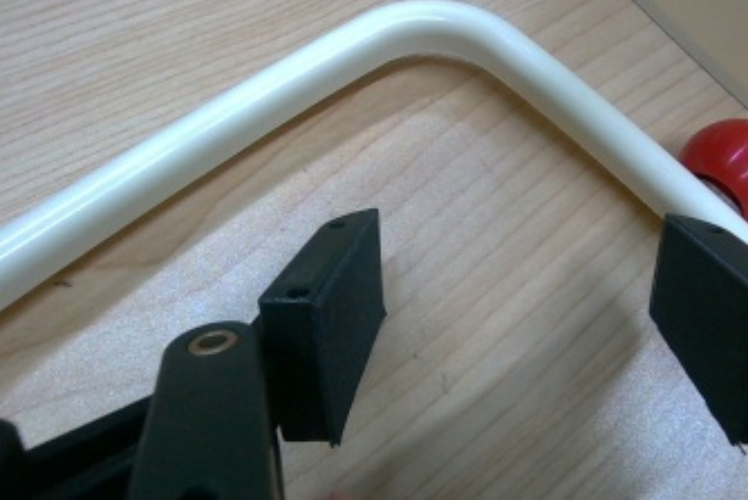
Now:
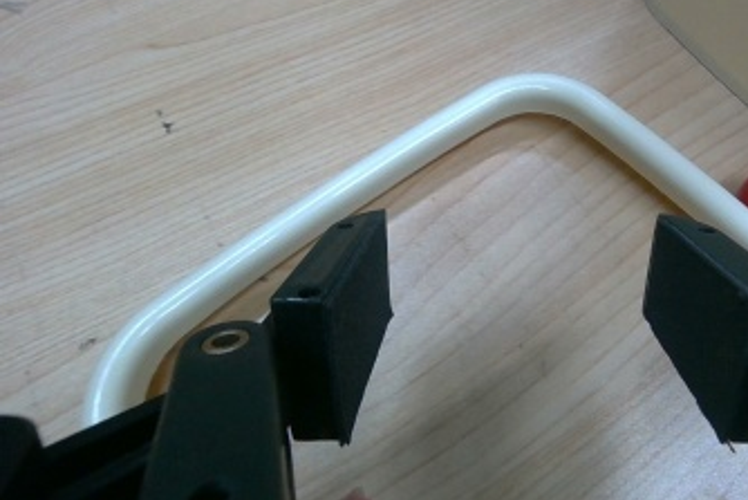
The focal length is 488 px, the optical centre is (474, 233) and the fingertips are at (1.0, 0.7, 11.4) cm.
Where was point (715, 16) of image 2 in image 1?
out of view
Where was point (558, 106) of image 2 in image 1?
[465, 45]
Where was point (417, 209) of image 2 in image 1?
[286, 183]
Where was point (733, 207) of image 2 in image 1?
[674, 173]
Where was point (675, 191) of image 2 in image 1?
[605, 155]
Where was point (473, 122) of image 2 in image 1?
[353, 62]
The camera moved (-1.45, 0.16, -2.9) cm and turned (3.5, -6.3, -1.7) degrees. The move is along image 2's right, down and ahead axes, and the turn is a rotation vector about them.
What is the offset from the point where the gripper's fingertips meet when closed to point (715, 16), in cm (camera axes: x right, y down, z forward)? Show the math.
Match in image 1: out of view, so can't triangulate
Estimated depth ≈ 16.0 cm
Right of the camera = (x - centre x) · depth / focal length = (715 - 474) · 16.0 / 488 = 7.9 cm
Down from the camera = (y - centre y) · depth / focal length = (16 - 233) · 16.0 / 488 = -7.1 cm
From the fingertips = (right, down, depth) - fingertips = (7.9, -7.1, 16.0) - (1.0, 0.7, 11.4) = (6.9, -7.8, 4.6) cm
Between the fingers? no
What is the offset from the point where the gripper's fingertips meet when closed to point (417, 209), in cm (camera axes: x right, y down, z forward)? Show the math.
Match in image 1: (286, 183)
Lens distortion: small
Without the rotation = (286, 183) rotated by (-3.5, 6.3, 1.7) degrees = (347, 210)
Disparity in x = 347 - 417 = -70 px
Pixels from centre = 347 - 474 = -127 px
Depth = (focal length · move right - pixels from centre · move ahead) / disparity = (488 · (-1.45) - (-127) · (-2.9)) / (-70) = (-707.6 - 368.3) / (-70) = -1075.9 / (-70) = 15.4 cm
Right of the camera = (x - centre x) · depth / focal length = (417 - 474) · 15.4 / 488 = -1.8 cm
Down from the camera = (y - centre y) · depth / focal length = (209 - 233) · 15.4 / 488 = -0.8 cm
From the fingertips = (right, down, depth) - fingertips = (-1.8, -0.8, 15.4) - (1.0, 0.7, 11.4) = (-2.8, -1.5, 4.0) cm
Between the fingers? no
